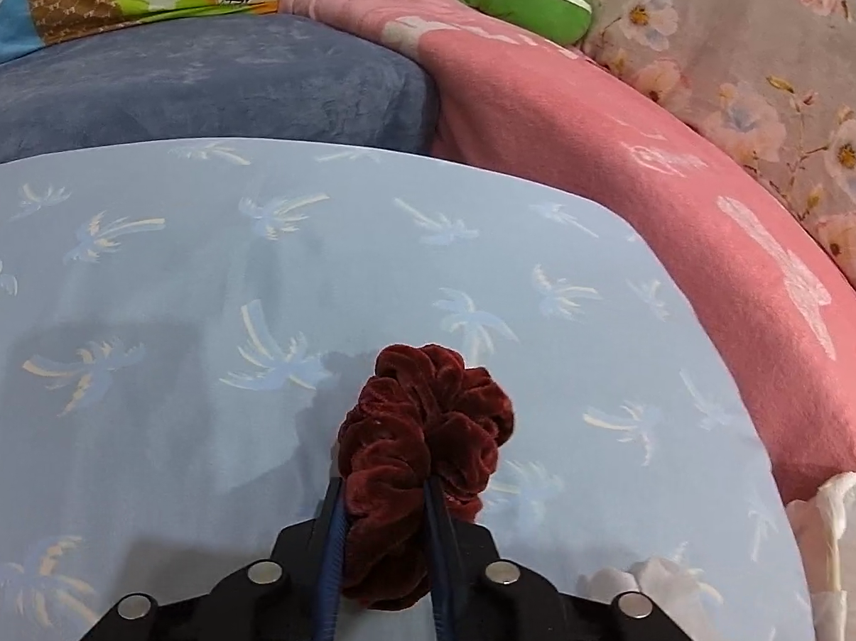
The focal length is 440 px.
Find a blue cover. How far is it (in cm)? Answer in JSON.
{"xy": [280, 76], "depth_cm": 39.6}
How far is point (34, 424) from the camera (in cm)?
12.4
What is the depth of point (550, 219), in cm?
28.4
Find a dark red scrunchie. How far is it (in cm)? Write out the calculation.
Position in the image: (427, 416)
Endpoints: (338, 441), (477, 514)
Size in the image = sqrt((477 - 338)**2 + (514 - 441)**2) = 157 px
Actual size ~ 4.7 cm
Distance = focal length * actual size / size in the image = 440 * 4.7 / 157 = 13.2 cm
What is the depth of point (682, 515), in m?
0.171
